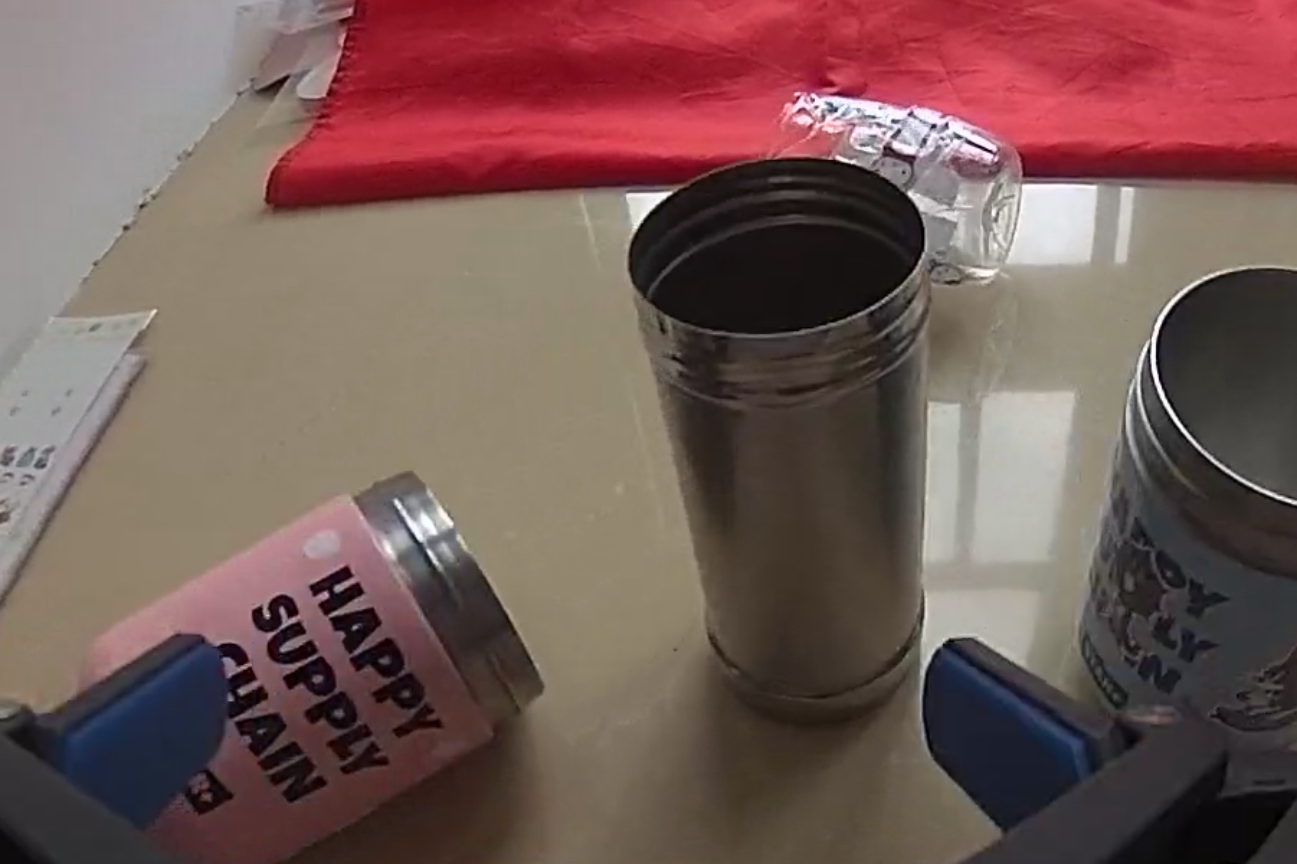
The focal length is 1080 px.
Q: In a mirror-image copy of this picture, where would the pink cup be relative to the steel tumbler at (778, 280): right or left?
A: Right
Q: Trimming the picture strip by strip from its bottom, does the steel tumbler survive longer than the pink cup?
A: Yes
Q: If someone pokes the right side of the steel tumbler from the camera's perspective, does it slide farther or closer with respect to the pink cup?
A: Closer
